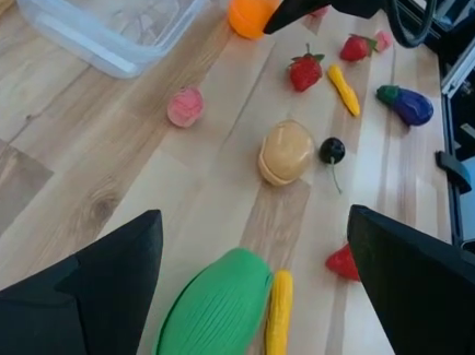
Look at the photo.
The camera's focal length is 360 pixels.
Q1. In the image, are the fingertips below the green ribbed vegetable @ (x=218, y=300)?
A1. no

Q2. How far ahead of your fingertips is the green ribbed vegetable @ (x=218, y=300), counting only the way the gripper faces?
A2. 5.8 cm

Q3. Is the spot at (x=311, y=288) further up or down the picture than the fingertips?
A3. down

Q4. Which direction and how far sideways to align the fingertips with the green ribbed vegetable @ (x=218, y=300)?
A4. left 1.2 cm

